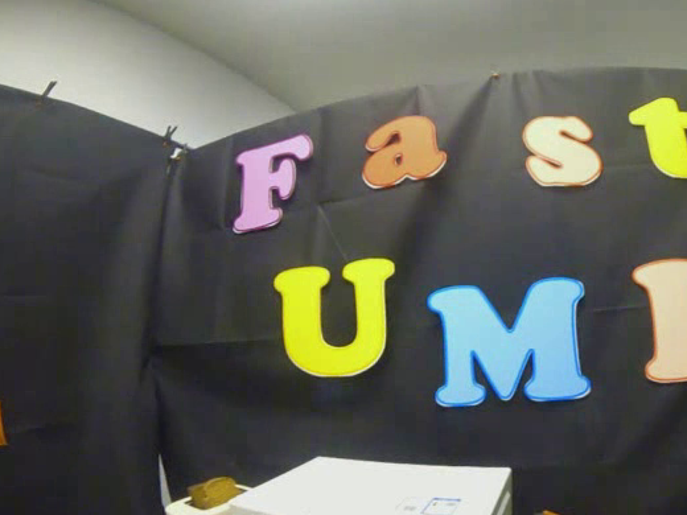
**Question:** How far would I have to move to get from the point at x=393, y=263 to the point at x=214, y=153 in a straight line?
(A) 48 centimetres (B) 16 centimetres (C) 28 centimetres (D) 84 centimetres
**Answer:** D

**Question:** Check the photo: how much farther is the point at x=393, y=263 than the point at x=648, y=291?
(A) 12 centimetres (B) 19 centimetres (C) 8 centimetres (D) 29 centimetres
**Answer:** D

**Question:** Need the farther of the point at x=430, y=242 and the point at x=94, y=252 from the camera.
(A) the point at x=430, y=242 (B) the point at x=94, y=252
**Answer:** B

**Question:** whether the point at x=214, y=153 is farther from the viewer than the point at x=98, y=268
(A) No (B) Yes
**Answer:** B

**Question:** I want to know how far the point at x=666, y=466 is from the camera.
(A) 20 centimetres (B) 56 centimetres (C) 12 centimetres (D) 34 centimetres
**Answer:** B

